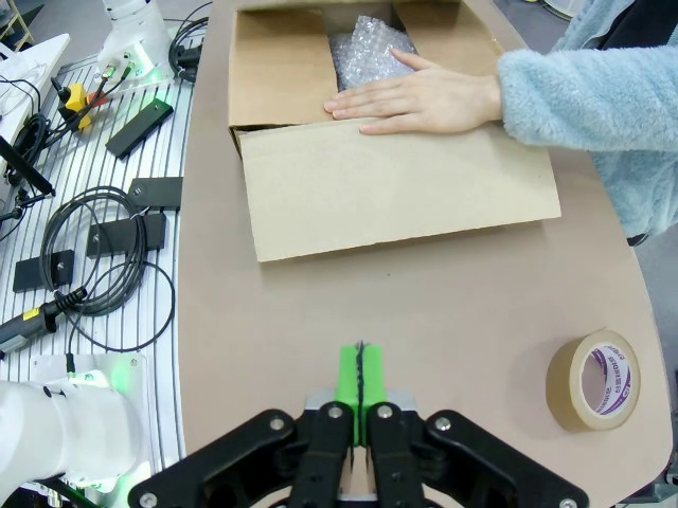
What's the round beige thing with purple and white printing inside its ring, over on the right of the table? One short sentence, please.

It is a roll of tape.

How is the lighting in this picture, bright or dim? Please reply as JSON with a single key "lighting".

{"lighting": "bright"}

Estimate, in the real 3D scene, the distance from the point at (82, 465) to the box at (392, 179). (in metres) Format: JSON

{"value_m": 0.480}

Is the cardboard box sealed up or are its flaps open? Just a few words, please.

Its flaps are open

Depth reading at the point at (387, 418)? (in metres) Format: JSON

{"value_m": 0.102}

